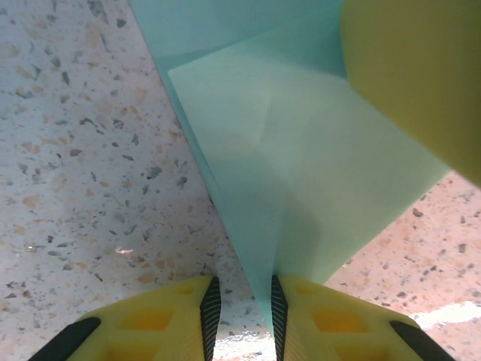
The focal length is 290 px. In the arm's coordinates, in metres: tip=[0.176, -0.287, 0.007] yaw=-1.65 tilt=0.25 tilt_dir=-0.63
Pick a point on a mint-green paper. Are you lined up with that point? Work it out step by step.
Mint-green paper: at (310, 172)
Spot straight below the gripper: (244, 287)
Offset right in the picture ≈ 0.019 m
Offset up in the picture ≈ 0.037 m
Picture right, in the arm's axes = (cos(yaw), sin(yaw)) = (cos(-1.65), sin(-1.65)) = (-0.079, -0.997)
Picture up, in the arm's axes = (-sin(yaw), cos(yaw)) = (0.997, -0.079)
Move = offset right * picture right + offset up * picture up = 0.019 * (-0.079, -0.997) + 0.037 * (0.997, -0.079) = (0.035, -0.022) m
New position = tip + move = (0.176, -0.287) + (0.035, -0.022) = (0.211, -0.309) m
Length of the move = sqrt(0.035^2 + (-0.022)^2) = 0.041 m
Lined up (within 0.02 m)? 0.041 >= 0.02, so no
